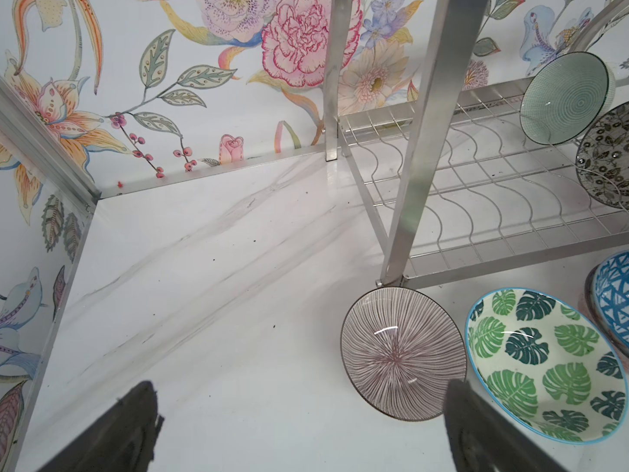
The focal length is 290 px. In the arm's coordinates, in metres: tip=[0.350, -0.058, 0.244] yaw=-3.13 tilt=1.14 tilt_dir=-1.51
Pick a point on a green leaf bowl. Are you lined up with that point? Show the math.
Green leaf bowl: at (546, 364)
Where the gripper would land if it went straight down: (325, 452)
Offset right in the picture ≈ 0.227 m
Offset up in the picture ≈ 0.062 m
Picture right, in the arm's axes = (cos(yaw), sin(yaw)) = (cos(-3.13), sin(-3.13)) = (-1.000, -0.012)
Picture up, in the arm's axes = (-sin(yaw), cos(yaw)) = (0.012, -1.000)
Move = offset right × picture right + offset up × picture up = 0.227 × (-1.000, -0.012) + 0.062 × (0.012, -1.000) = (-0.226, -0.065) m
New position = tip + move = (0.350, -0.058) + (-0.226, -0.065) = (0.124, -0.123) m
Length of the move = √((-0.226)² + (-0.065)²) = 0.235 m
Lined up (within 0.02 m)? 0.235 ≥ 0.02, so no
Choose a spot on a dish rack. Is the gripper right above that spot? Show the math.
Dish rack: at (476, 200)
Where the gripper would land if it went straight down: (325, 452)
Offset right in the picture ≈ 0.240 m
Offset up in the picture ≈ 0.276 m
Picture right, in the arm's axes = (cos(yaw), sin(yaw)) = (cos(-3.13), sin(-3.13)) = (-1.000, -0.012)
Picture up, in the arm's axes = (-sin(yaw), cos(yaw)) = (0.012, -1.000)
Move = offset right × picture right + offset up × picture up = 0.240 × (-1.000, -0.012) + 0.276 × (0.012, -1.000) = (-0.237, -0.279) m
New position = tip + move = (0.350, -0.058) + (-0.237, -0.279) = (0.113, -0.337) m
Length of the move = √((-0.237)² + (-0.279)²) = 0.366 m
Lined up (within 0.02 m)? 0.366 ≥ 0.02, so no
